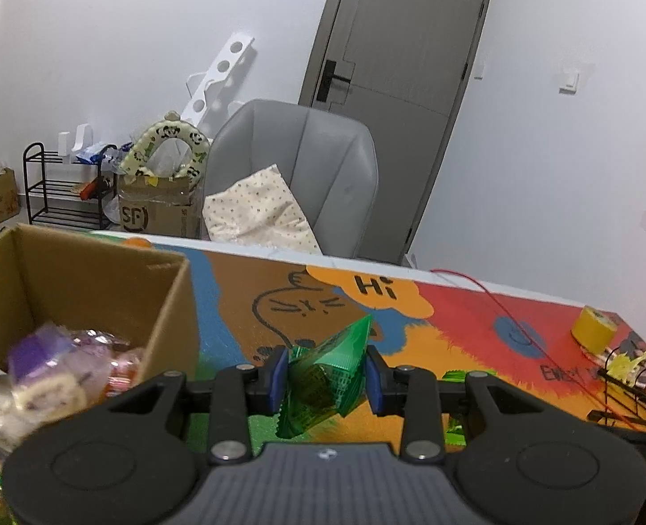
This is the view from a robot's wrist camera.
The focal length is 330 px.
which of the surface at (477, 500) and the surface at (335, 4) does the camera see from farther away the surface at (335, 4)
which of the surface at (447, 156) and the surface at (252, 38) does the camera see from farther away the surface at (447, 156)
Can you tell how far the surface at (421, 21) is from the camera? 1.41 meters
What's the camera's distance to the surface at (109, 158)? 1.29 meters
What's the distance between the surface at (252, 38) and the surface at (334, 10)? 0.45 meters
